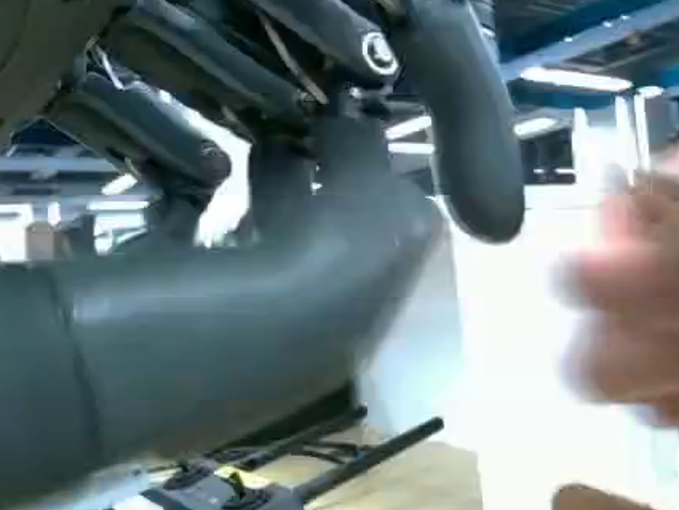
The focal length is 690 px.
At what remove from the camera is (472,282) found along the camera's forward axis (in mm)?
417

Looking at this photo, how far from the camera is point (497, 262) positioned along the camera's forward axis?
1.382ft

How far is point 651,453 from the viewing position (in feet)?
1.45

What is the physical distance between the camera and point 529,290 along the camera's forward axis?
0.43m

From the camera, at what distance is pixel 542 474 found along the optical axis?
0.42 meters

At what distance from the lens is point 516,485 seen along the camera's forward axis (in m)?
0.42

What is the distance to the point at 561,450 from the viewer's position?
426mm
